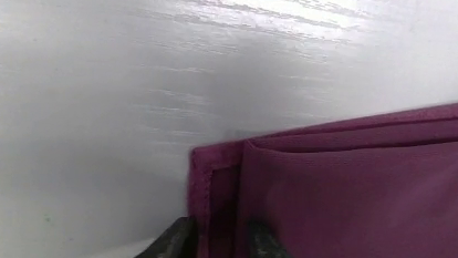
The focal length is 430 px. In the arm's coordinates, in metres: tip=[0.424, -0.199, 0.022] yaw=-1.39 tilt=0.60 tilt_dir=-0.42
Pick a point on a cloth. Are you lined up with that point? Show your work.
Cloth: at (448, 200)
Where the gripper would land, going straight down: (213, 219)
Gap right in the picture ≈ 0.108 m
Gap up in the picture ≈ -0.011 m (measured parallel to the ground, though from here the point appears above the landing spot)
Picture right, in the arm's axes = (cos(yaw), sin(yaw)) = (cos(-1.39), sin(-1.39)) = (0.180, -0.984)
Picture up, in the arm's axes = (-sin(yaw), cos(yaw)) = (0.984, 0.180)
Move = gap right · picture right + gap up · picture up = 0.108 · (0.180, -0.984) + (-0.011) · (0.984, 0.180) = (0.009, -0.108) m
New position = tip + move = (0.424, -0.199) + (0.009, -0.108) = (0.433, -0.307) m
Distance to move = √(0.009² + (-0.108)²) = 0.108 m
Lined up (within 0.02 m)? 0.108 ≥ 0.02, so no
